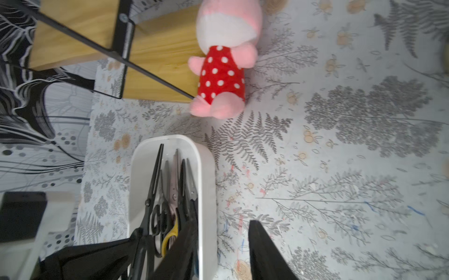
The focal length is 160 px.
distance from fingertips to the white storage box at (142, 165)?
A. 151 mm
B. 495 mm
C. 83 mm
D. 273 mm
D.
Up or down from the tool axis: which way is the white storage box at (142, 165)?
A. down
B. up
A.
